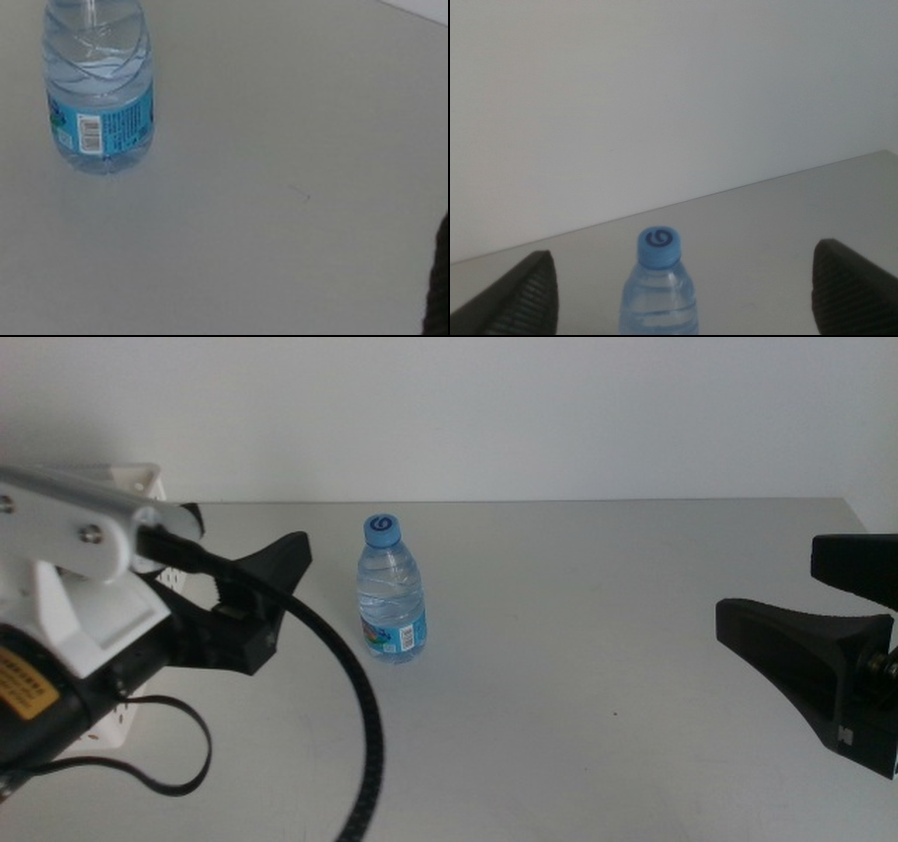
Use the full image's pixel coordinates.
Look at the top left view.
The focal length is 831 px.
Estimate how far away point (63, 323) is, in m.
0.446
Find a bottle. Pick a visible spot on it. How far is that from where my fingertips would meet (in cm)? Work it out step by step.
Where the fingertips would meet: pixel (186, 272), depth ≈ 11.9 cm
Bottle: pixel (98, 52), depth ≈ 46.0 cm
Ahead = object depth - fingertip depth = 46.0 - 11.9 = 34.1 cm
Right of the fingertips ≈ -2.8 cm
Down from the fingertips ≈ -3.0 cm
Total distance = √(ahead² + right² + down²) = √(34.1² + (-2.8)² + (-3.0)²) = 34.3 cm
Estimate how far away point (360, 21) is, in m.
0.649
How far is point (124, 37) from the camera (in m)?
0.464
